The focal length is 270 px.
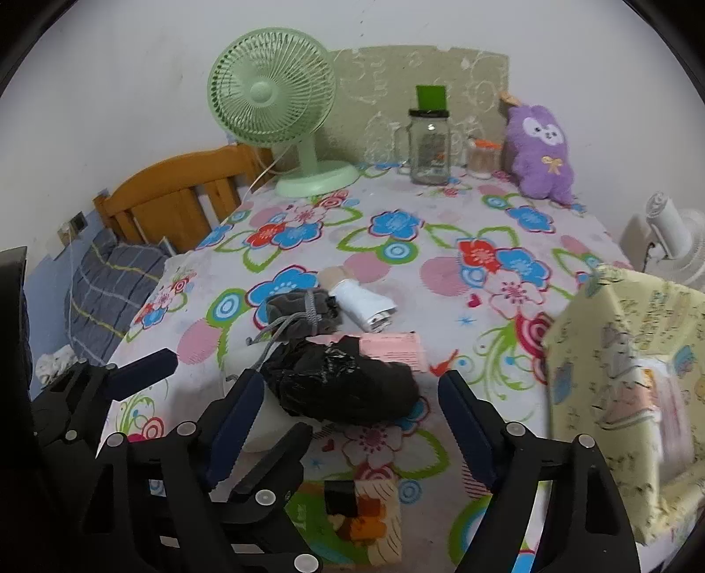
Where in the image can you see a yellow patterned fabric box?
(625, 388)

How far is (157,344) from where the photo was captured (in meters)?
0.255

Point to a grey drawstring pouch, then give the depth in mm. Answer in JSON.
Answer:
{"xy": [306, 320], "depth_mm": 213}

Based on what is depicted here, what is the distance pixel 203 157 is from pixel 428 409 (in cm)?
77.3

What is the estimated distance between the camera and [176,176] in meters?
0.640

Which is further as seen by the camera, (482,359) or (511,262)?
(511,262)

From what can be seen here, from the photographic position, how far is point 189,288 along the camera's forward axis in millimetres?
317

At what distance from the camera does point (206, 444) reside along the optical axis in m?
0.067

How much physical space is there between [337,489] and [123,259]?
103.6cm

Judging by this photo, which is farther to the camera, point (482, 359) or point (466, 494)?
point (482, 359)

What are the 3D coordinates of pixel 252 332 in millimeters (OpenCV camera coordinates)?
(-95, 30, 252)

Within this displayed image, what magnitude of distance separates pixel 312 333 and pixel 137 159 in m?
0.969

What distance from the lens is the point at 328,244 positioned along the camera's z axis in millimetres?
342

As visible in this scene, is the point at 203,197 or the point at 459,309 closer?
the point at 459,309

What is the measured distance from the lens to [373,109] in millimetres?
480

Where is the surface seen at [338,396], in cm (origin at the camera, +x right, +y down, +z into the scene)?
(-0.7, 5.5, 15.3)

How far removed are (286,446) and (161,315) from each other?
0.295 m

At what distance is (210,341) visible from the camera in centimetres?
25.0

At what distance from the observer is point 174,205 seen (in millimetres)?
721
